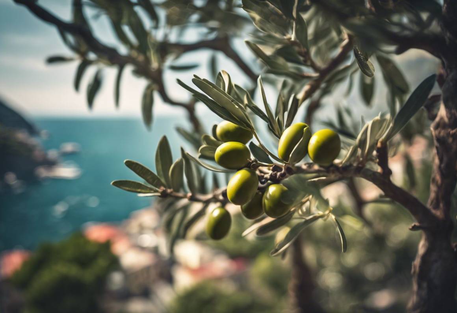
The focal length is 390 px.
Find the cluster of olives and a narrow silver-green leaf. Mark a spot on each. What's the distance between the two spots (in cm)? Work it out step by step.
Cluster of olives: pixel (249, 177), depth: about 19.6 cm
Narrow silver-green leaf: pixel (413, 105), depth: about 20.8 cm
Difference in the image plane: about 9.6 cm
Depth difference = 20.8 - 19.6 = 1.2 cm
Straight-line distance = sqrt(difference in the image plane^2 + depth difference^2) = sqrt(9.6^2 + 1.2^2) = 9.7 cm
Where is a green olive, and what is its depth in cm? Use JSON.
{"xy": [293, 140], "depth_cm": 19.7}
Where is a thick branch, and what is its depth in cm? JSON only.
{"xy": [379, 182], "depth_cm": 23.0}
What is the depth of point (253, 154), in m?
0.208
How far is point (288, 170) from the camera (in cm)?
20.5
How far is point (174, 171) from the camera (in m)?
0.258
